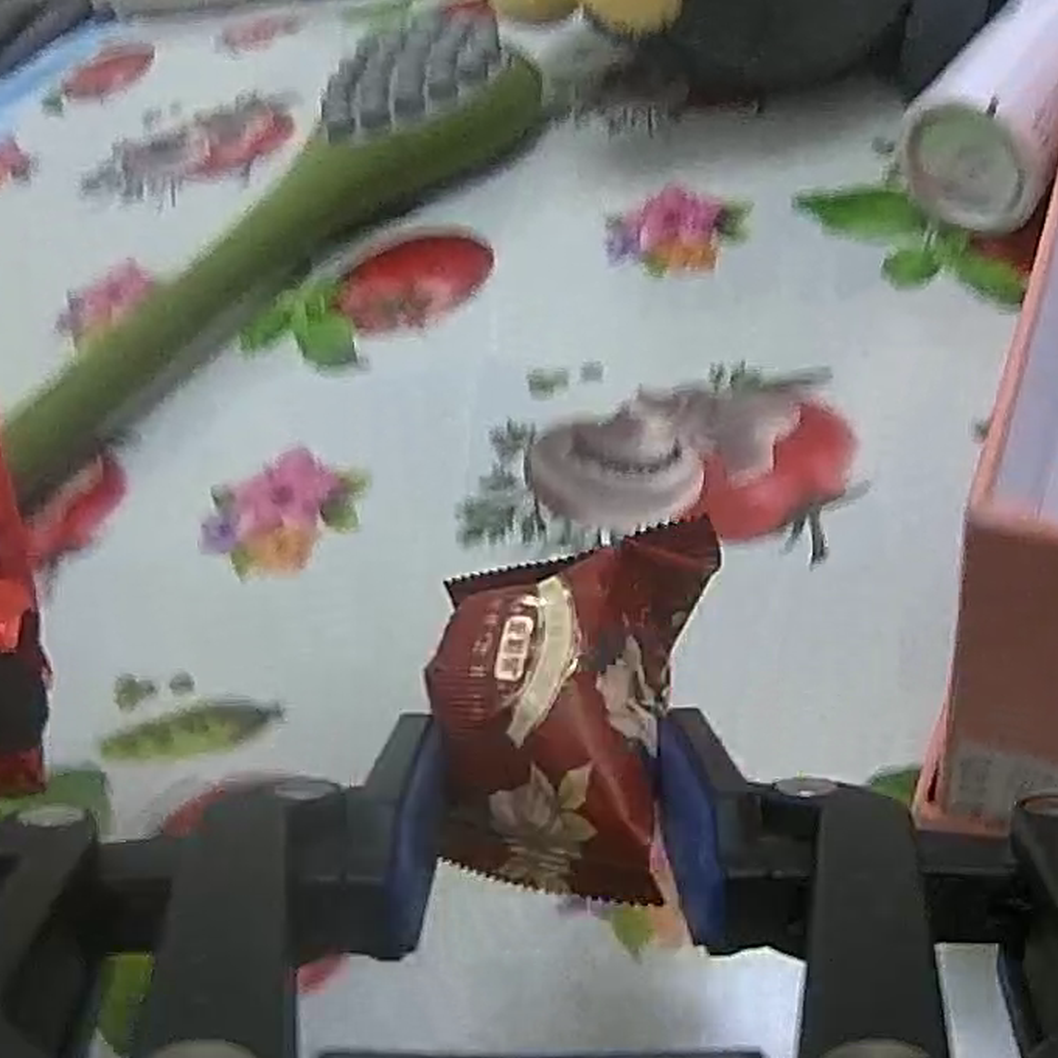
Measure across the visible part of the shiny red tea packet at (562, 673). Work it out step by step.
Actual size: about 4.3 cm
Edge pixels: (528, 885), (582, 555)
Apparent size = sqrt((582 - 528)^2 + (885 - 555)^2) = 334 px
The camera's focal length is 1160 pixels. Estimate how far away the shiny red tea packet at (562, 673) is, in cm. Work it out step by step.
Depth = focal length * actual size / apparent size = 1160 * 4.3 / 334 = 14.9 cm
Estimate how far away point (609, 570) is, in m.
0.150
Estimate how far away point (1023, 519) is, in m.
0.157
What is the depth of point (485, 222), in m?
0.477
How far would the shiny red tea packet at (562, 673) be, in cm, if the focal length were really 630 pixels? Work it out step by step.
Depth = focal length * actual size / apparent size = 630 * 4.3 / 334 = 8.1 cm
